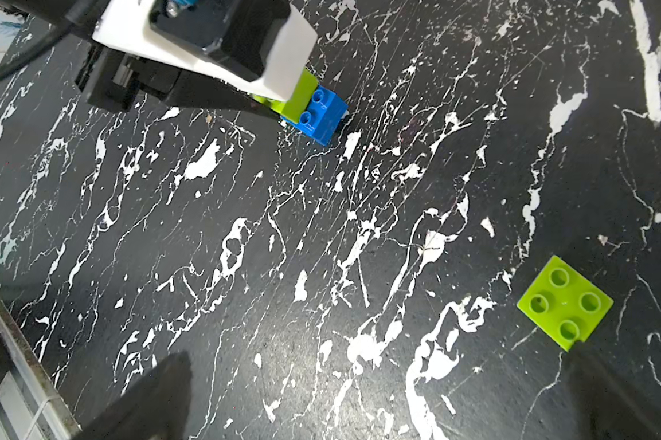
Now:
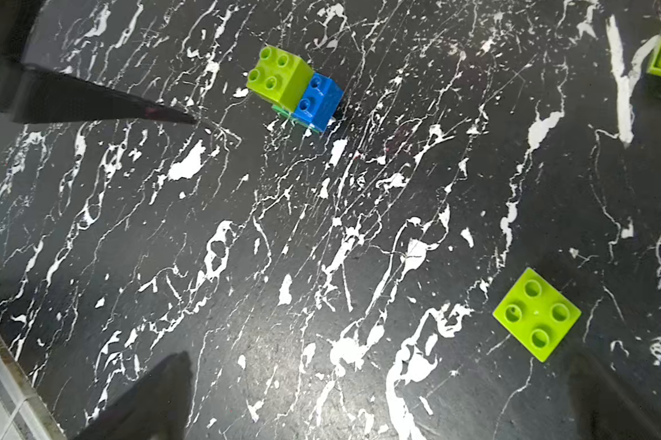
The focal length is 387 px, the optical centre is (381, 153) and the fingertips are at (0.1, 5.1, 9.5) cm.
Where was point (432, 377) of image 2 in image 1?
[454, 374]
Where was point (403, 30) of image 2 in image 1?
[416, 19]
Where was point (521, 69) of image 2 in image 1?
[540, 51]
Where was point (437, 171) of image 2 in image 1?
[454, 160]
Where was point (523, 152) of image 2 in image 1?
[544, 136]
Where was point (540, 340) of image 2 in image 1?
[570, 332]
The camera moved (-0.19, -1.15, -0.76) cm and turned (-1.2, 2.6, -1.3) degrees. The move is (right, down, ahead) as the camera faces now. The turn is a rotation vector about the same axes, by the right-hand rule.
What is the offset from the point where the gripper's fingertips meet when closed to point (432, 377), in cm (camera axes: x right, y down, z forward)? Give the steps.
In image 1: (454, 374)
Lens distortion: small, but non-square pixels can throw off triangulation
Estimated depth ≈ 22.9 cm
Right of the camera ≈ 3.0 cm
Down from the camera ≈ 12.4 cm
Offset = (right, down, depth) - fingertips = (3.0, 12.4, 22.9) - (0.1, 5.1, 9.5) = (2.9, 7.3, 13.4) cm
Is that point where the fingertips would close? no
